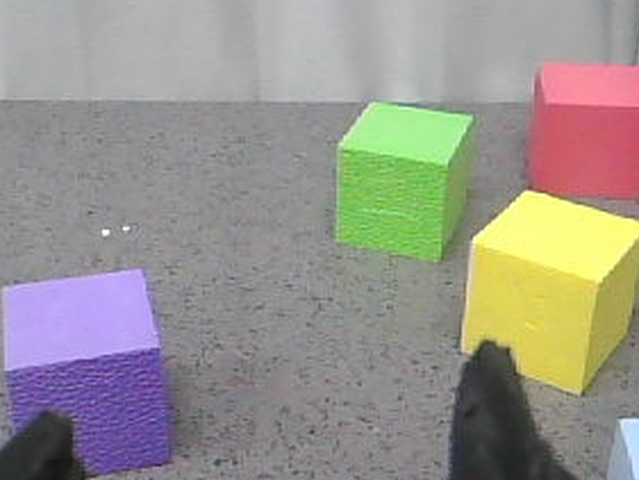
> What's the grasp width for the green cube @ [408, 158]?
~0.073 m
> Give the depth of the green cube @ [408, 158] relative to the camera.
~0.577 m
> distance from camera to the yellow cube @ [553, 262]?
~0.484 m
